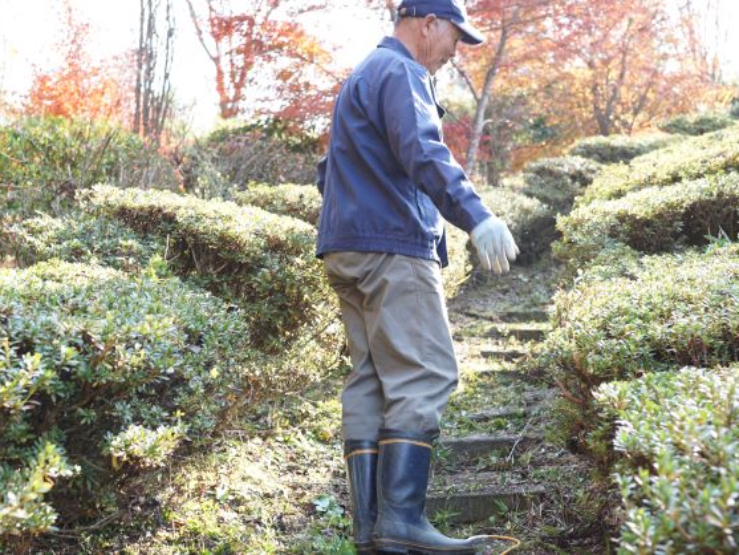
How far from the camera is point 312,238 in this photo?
172 inches

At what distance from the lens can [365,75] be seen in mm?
2955

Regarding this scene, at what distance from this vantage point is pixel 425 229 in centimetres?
285

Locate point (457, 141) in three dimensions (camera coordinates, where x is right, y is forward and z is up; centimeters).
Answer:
(138, 1216, 215)

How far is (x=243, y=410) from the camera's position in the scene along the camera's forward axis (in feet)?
11.6

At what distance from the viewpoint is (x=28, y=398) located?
81.4 inches

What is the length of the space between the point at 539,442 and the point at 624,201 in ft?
7.49

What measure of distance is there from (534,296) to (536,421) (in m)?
3.98

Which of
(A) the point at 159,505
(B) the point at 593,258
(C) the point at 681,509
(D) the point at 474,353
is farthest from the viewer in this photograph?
(D) the point at 474,353

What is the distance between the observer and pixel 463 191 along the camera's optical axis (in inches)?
101

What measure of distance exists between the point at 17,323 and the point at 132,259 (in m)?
1.75

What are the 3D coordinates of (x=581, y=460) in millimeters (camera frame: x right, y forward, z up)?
(979, 3546, -841)

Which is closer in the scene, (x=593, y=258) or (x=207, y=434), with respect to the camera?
(x=207, y=434)

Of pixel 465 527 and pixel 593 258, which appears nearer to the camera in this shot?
pixel 465 527

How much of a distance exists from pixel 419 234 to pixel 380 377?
0.55 meters

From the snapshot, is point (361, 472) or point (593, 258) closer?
point (361, 472)

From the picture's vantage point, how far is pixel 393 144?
2767 millimetres

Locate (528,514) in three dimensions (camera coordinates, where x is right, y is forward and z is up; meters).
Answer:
(0.67, 3.23, -0.99)

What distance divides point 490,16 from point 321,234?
28.5 feet

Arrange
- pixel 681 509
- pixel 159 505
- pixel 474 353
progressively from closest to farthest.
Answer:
pixel 681 509 → pixel 159 505 → pixel 474 353

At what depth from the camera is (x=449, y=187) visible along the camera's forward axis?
257 centimetres

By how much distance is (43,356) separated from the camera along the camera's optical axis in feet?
7.16

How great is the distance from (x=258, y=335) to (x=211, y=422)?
1493mm
